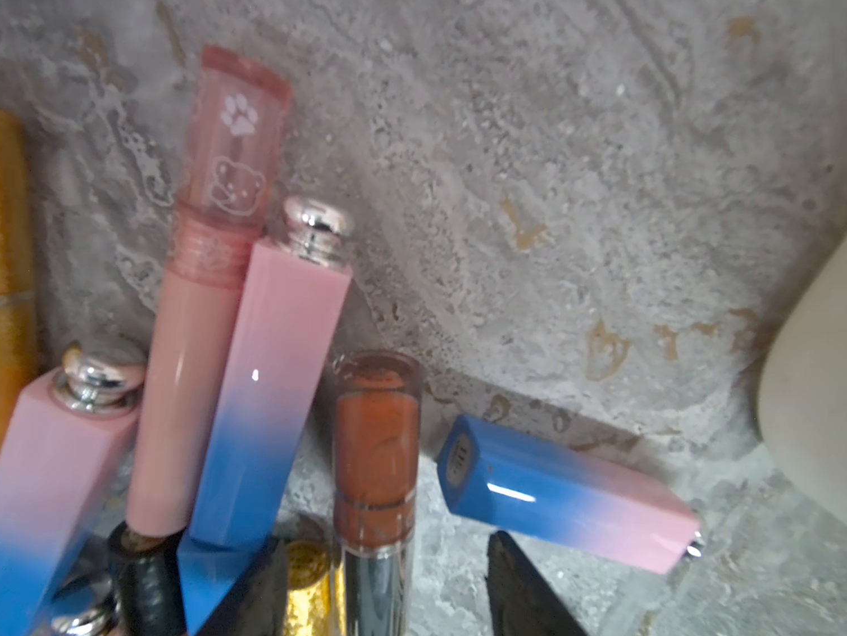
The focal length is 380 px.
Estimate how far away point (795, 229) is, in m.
0.100
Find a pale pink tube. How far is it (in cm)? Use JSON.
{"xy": [185, 369], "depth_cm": 8.0}
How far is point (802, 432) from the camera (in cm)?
9.5
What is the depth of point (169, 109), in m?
0.080
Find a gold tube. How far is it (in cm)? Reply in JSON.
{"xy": [307, 598], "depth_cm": 10.3}
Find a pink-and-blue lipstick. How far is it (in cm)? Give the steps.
Position in the image: (267, 399)
Edge pixels: (231, 547), (317, 200)
Span in pixels = √((317 - 231)² + (547 - 200)²) = 357 px
True span ≈ 7.8 cm
Distance from the camera = focal length × true span / span in pixels = 380 × 7.8 / 357 = 8.3 cm
